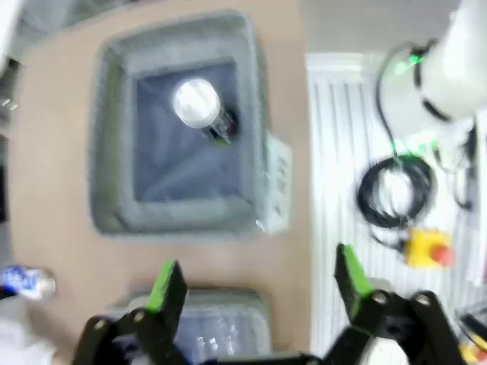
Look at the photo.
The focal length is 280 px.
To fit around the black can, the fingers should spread 4.1 cm.
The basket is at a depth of 37.8 cm.
